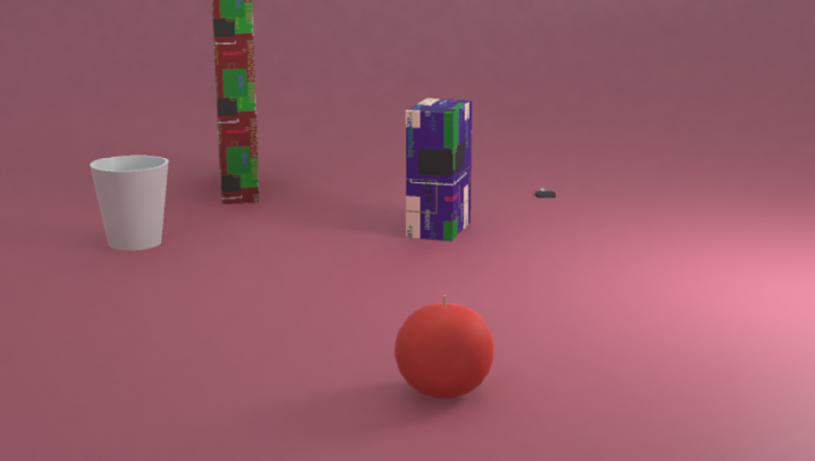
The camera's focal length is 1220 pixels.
Which lies at a shorter distance from the camera: the spot at pixel <425, 161> or the spot at pixel <581, 52>? The spot at pixel <425, 161> is nearer.
Which lies at a shorter distance from the camera: the cup at <132, 199> or the spot at pixel <310, 48>? The cup at <132, 199> is nearer.
Which lies at a shorter distance from the camera: the spot at pixel <57, 145> or the spot at pixel <414, 221>? The spot at pixel <414, 221> is nearer.
Which lies at a shorter distance from the camera: the spot at pixel <644, 205> or the spot at pixel <102, 178>? The spot at pixel <102, 178> is nearer.
What depth does the camera see the box at <438, 168> at? I need it in meters. Roughly 1.47 m.
